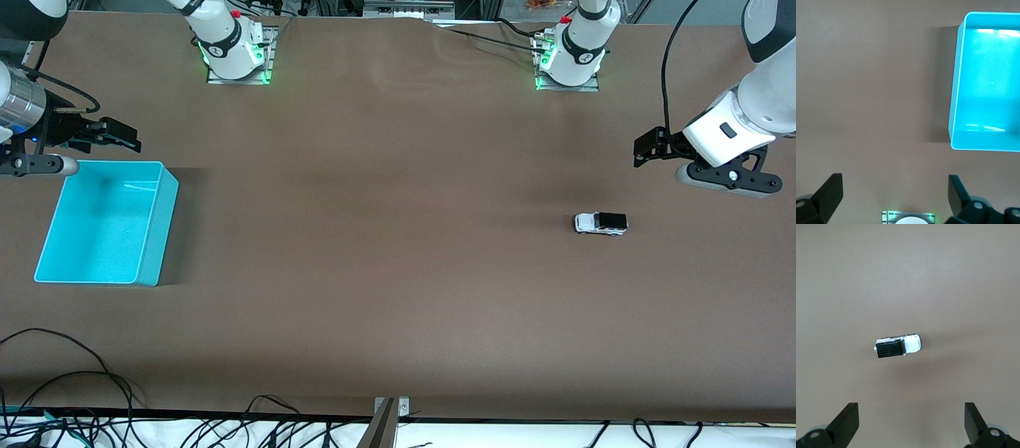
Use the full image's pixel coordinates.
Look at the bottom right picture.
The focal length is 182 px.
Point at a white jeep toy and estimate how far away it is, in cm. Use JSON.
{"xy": [898, 346], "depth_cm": 50.2}
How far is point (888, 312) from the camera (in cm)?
52.8
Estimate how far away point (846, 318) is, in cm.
53.0
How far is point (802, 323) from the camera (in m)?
0.53
